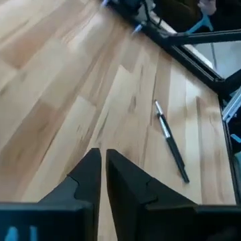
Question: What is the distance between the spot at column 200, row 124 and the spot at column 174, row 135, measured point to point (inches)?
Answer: 4.5

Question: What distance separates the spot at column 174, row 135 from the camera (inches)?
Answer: 17.1

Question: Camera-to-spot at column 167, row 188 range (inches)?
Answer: 2.7

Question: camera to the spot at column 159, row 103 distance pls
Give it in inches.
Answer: 18.0

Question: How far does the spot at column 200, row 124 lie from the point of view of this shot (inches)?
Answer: 20.4

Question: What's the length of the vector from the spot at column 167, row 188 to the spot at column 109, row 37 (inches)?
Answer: 17.8

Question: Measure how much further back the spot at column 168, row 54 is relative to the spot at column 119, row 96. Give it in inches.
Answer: 9.2

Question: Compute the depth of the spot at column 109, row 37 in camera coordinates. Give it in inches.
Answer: 18.6

